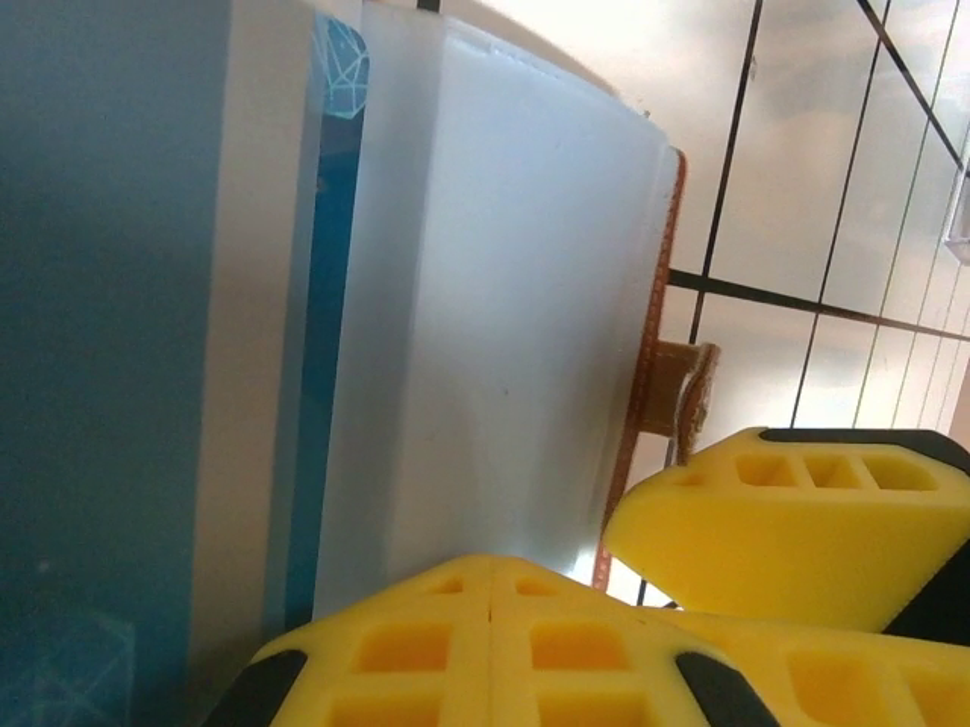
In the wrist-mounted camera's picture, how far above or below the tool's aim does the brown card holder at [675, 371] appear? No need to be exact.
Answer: Seen from the wrist camera, the brown card holder sits off the gripper axis vertically, at 17 mm up.
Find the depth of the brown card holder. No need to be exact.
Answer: The range from the camera to the brown card holder is 122 mm.
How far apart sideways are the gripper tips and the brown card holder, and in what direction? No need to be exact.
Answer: With respect to the gripper tips, the lateral displacement of the brown card holder is 38 mm to the right.
